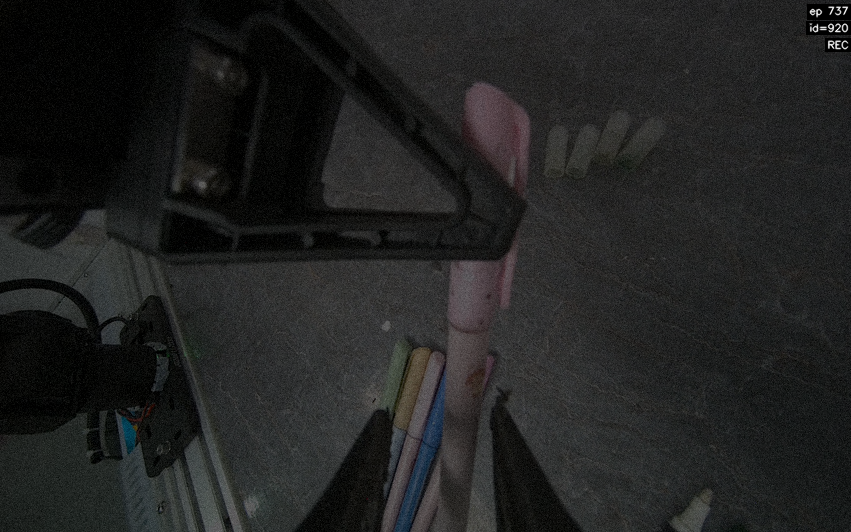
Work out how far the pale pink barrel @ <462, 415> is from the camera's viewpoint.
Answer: 8.9 centimeters
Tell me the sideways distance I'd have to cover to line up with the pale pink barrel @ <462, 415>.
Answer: 0.9 centimeters to the right
